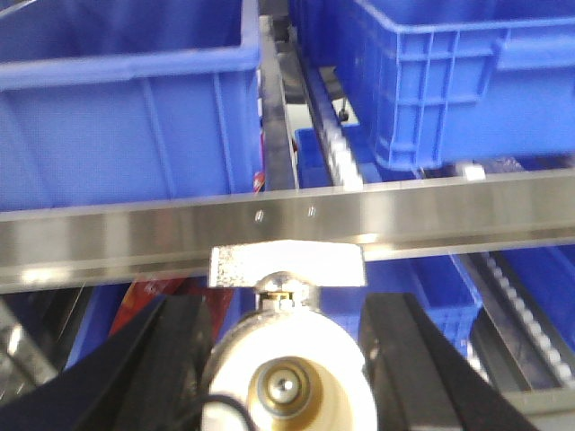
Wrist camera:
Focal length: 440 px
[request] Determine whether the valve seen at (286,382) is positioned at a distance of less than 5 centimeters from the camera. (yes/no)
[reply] no
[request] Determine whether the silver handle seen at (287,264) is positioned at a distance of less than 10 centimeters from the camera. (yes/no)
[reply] no
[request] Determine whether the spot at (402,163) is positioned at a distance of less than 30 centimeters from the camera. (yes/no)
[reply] no
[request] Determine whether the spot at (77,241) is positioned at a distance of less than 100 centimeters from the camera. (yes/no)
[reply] yes
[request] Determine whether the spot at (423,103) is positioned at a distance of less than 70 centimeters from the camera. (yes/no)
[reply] yes
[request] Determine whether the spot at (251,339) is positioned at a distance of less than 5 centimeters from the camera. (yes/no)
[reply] no
